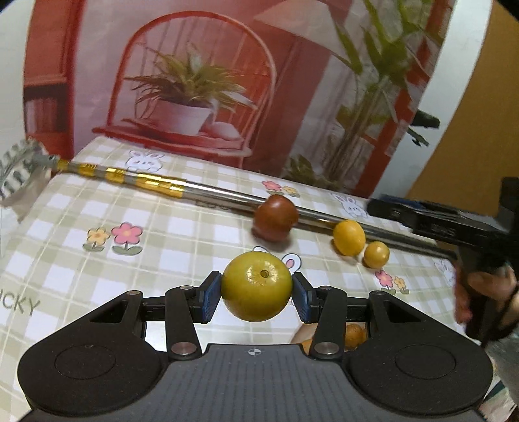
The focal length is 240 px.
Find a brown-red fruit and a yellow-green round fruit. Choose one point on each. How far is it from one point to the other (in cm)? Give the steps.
Brown-red fruit: at (275, 217), depth ≈ 31.9 cm
Yellow-green round fruit: at (257, 285), depth ≈ 12.4 cm
Gap across the image ≈ 4.5 cm
Depth gap = 31.9 − 12.4 = 19.5 cm
Distance = √(gap across the image² + depth gap²) = √(4.5² + 19.5²) = 20.0 cm
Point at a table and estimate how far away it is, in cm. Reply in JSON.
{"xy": [162, 233], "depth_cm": 29.7}
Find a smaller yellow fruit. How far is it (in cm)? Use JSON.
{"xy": [376, 254], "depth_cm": 35.5}
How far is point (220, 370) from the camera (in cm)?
5.3
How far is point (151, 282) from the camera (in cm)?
24.0
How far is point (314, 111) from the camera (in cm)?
60.7
